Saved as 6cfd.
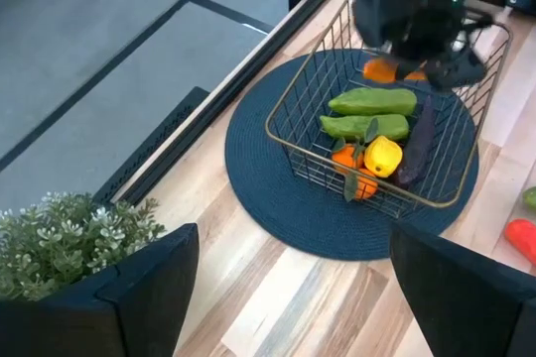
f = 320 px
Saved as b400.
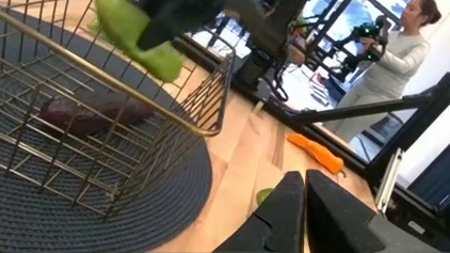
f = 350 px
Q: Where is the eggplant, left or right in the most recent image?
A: left
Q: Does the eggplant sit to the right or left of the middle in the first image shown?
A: right
